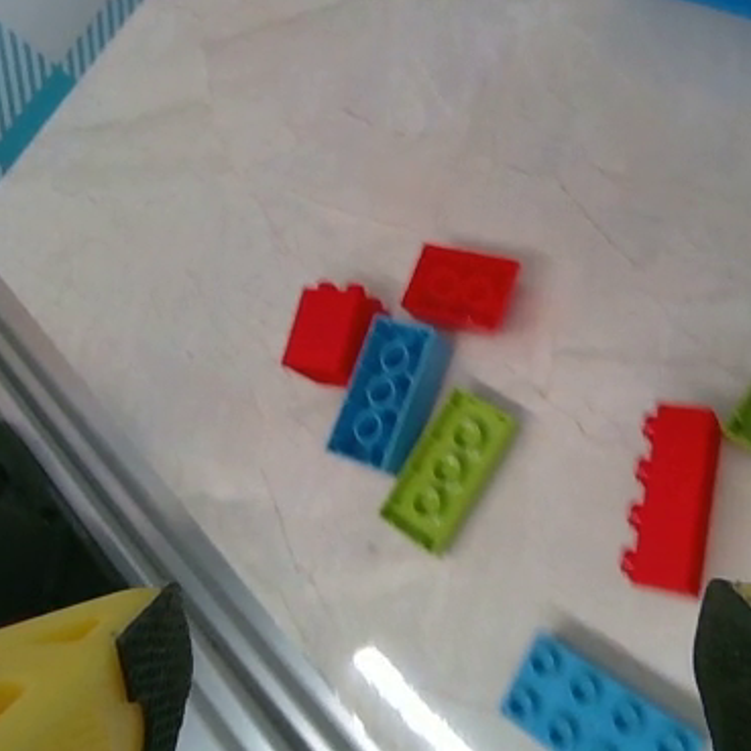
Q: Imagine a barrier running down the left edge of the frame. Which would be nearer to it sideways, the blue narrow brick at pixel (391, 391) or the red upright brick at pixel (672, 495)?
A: The blue narrow brick.
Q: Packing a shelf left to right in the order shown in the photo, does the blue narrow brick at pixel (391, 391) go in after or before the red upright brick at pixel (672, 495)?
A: Before.
